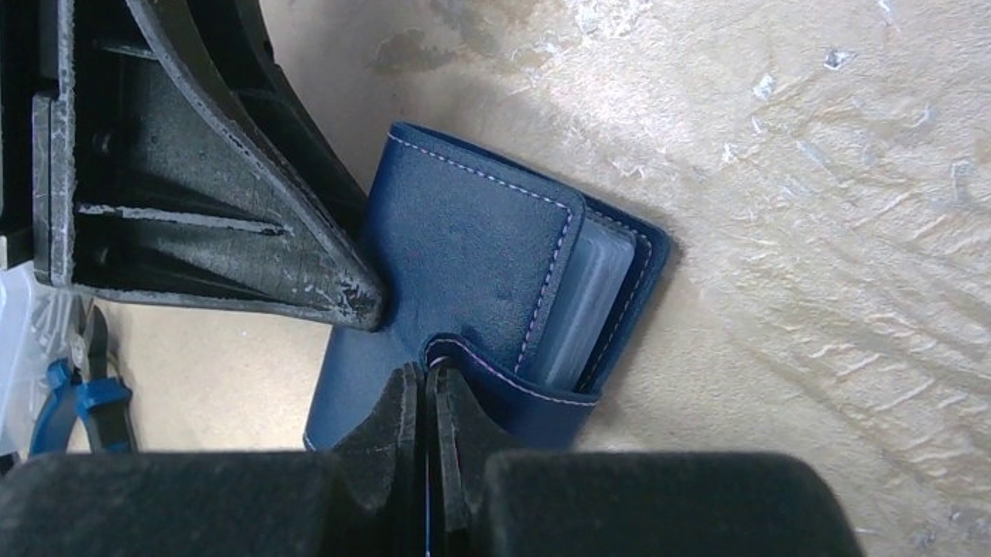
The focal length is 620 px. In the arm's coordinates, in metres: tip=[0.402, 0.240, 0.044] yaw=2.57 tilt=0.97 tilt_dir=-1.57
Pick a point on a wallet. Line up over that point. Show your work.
Wallet: at (520, 267)
Where the gripper would land: (511, 368)
Error right in the picture: about 0.020 m
Error up in the picture: about 0.030 m
Picture right, in the arm's axes = (cos(yaw), sin(yaw)) = (cos(2.57), sin(2.57)) = (-0.841, 0.541)
Picture up, in the arm's axes = (-sin(yaw), cos(yaw)) = (-0.541, -0.841)
Move = error right * picture right + error up * picture up = 0.020 * (-0.841, 0.541) + 0.030 * (-0.541, -0.841) = (-0.033, -0.014) m
Target = tip + move = (0.402, 0.240) + (-0.033, -0.014) = (0.369, 0.226) m
Distance to move = sqrt((-0.033)^2 + (-0.014)^2) = 0.036 m
Lined up before moving (within 0.02 m)? 0.036 >= 0.02, so no
